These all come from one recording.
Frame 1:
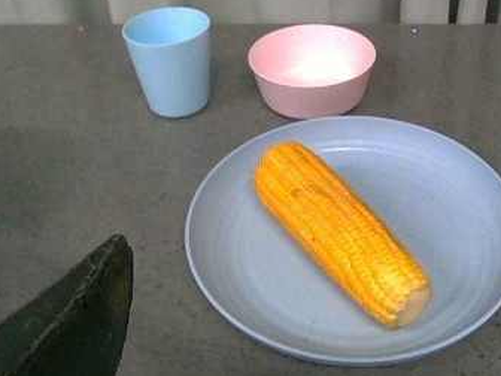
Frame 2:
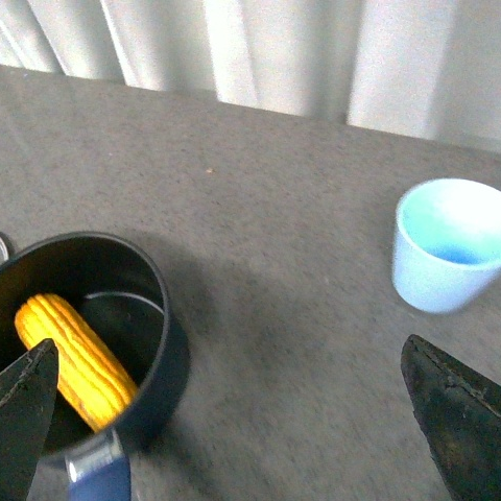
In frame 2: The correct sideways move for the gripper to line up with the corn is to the left.
